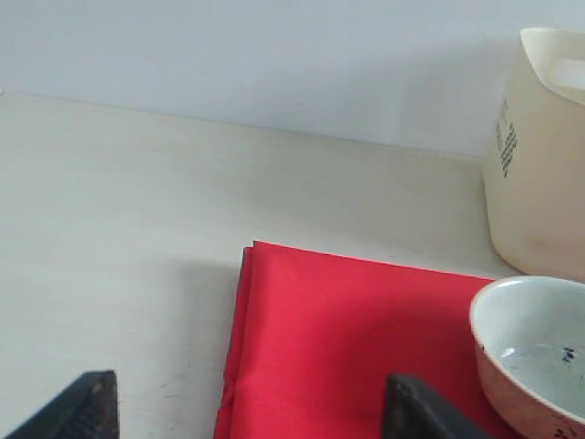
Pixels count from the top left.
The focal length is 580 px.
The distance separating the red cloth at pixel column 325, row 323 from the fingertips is 26 cm.
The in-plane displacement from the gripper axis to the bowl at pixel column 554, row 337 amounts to 19 cm right and 10 cm down.
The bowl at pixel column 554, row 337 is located 31 cm from the end effector's fingertips.
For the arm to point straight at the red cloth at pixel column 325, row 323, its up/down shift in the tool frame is 10 cm down.
